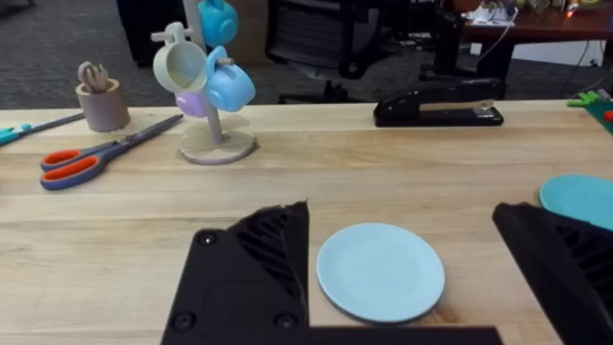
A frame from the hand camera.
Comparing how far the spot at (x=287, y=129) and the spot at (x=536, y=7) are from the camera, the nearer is the spot at (x=287, y=129).
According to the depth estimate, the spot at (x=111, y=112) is 0.59 m from the camera.
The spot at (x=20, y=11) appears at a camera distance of 4.75 m.
